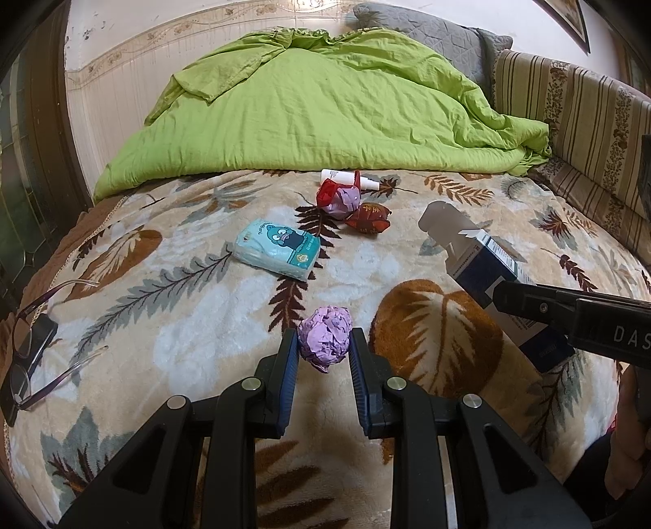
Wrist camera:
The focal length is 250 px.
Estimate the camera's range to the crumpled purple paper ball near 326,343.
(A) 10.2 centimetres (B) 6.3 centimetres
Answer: (A) 10.2 centimetres
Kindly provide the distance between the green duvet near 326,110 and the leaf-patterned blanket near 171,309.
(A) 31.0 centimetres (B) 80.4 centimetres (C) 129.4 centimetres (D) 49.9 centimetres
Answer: (D) 49.9 centimetres
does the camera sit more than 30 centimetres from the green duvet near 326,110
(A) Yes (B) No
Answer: (A) Yes
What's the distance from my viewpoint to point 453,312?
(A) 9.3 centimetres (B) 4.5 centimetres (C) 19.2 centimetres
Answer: (C) 19.2 centimetres
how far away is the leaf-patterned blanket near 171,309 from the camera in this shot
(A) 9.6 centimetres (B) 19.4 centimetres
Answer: (B) 19.4 centimetres
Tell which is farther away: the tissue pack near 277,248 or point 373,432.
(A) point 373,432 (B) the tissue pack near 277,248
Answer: (B) the tissue pack near 277,248
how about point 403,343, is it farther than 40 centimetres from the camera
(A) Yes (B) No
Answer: (B) No
